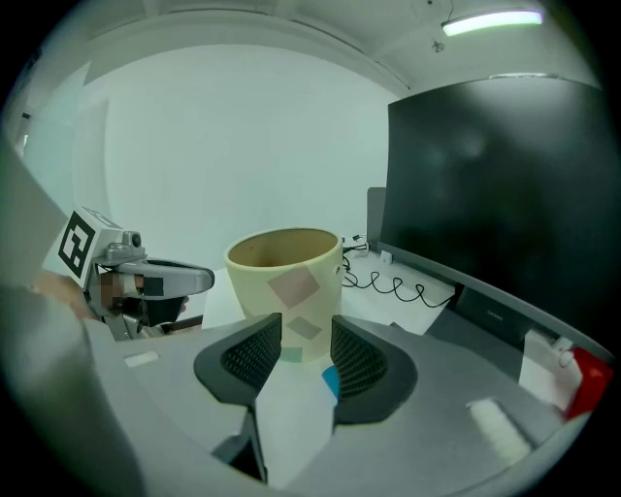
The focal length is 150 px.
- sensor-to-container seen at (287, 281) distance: 14.3 centimetres
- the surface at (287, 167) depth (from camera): 55.4 centimetres
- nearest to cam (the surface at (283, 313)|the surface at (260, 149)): the surface at (283, 313)
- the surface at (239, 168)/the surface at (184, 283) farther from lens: the surface at (239, 168)
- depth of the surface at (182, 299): 14.6 centimetres
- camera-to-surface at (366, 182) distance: 69.6 centimetres
